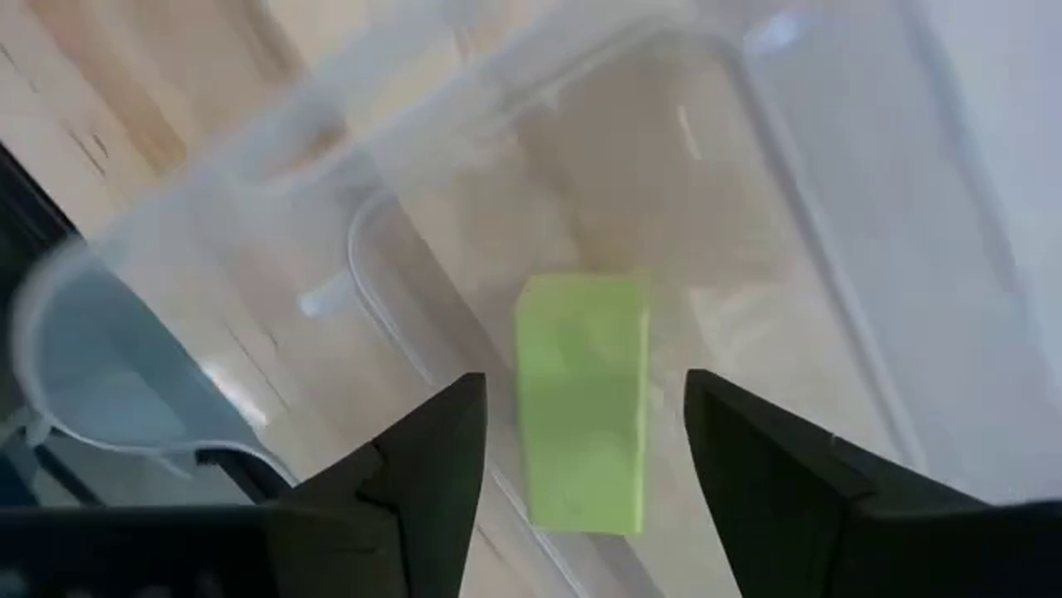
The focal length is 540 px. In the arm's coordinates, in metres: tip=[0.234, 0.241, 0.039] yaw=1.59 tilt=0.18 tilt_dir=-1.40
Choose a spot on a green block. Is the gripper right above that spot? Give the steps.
Green block: at (579, 407)
Going straight down, the gripper lands at: (599, 359)
Gap right in the picture ≈ -0.003 m
Gap up in the picture ≈ -0.013 m
Picture right, in the arm's axes = (cos(yaw), sin(yaw)) = (cos(1.59), sin(1.59)) = (-0.019, 1.000)
Picture up, in the arm's axes = (-sin(yaw), cos(yaw)) = (-1.000, -0.019)
Move = gap right × picture right + gap up × picture up = -0.003 × (-0.019, 1.000) + (-0.013) × (-1.000, -0.019) = (0.013, -0.003) m
Target = tip + move = (0.234, 0.241) + (0.013, -0.003) = (0.247, 0.238) m
Distance to move = √(0.013² + (-0.003)²) = 0.013 m
Lined up (within 0.02 m)? 0.013 < 0.02, so yes
